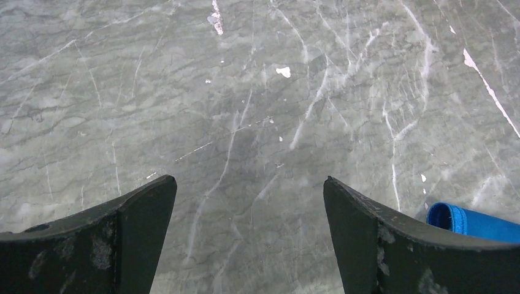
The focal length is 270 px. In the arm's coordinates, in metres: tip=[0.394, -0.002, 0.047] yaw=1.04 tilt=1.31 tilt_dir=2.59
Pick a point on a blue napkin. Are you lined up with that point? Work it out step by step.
Blue napkin: at (465, 222)
Where the gripper would land if lowered straight down: (246, 194)
Error right in the picture ~ 0.130 m
Error up in the picture ~ -0.020 m
Picture right, in the arm's axes = (cos(yaw), sin(yaw)) = (cos(1.04), sin(1.04)) = (0.506, 0.862)
Picture up, in the arm's axes = (-sin(yaw), cos(yaw)) = (-0.862, 0.506)
Move = error right * picture right + error up * picture up = 0.130 * (0.506, 0.862) + (-0.020) * (-0.862, 0.506) = (0.083, 0.102) m
New position = tip + move = (0.394, -0.002) + (0.083, 0.102) = (0.477, 0.100) m
Length of the move = sqrt(0.083**2 + 0.102**2) = 0.132 m
Lined up (within 0.02 m)? 0.132 >= 0.02, so no
